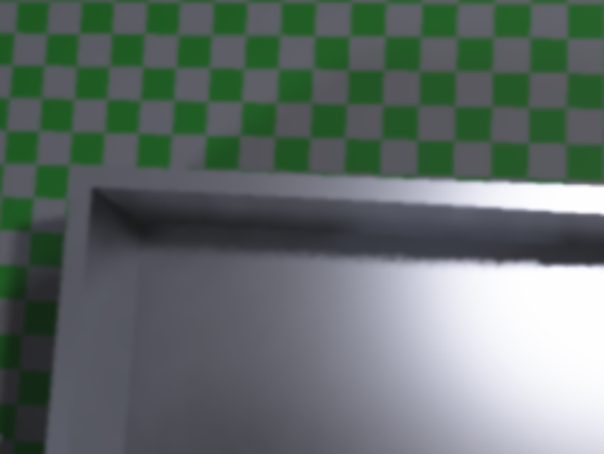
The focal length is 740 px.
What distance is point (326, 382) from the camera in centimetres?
19.1

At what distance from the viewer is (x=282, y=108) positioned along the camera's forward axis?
0.677 ft

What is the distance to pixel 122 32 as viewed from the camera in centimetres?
21.1

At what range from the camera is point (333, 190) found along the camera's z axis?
0.153 meters

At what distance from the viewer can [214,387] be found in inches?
7.55

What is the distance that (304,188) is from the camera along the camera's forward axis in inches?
6.02

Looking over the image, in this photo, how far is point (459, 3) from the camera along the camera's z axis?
0.210 meters

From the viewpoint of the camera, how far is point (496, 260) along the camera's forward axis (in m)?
0.195

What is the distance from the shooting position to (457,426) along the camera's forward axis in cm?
18.9
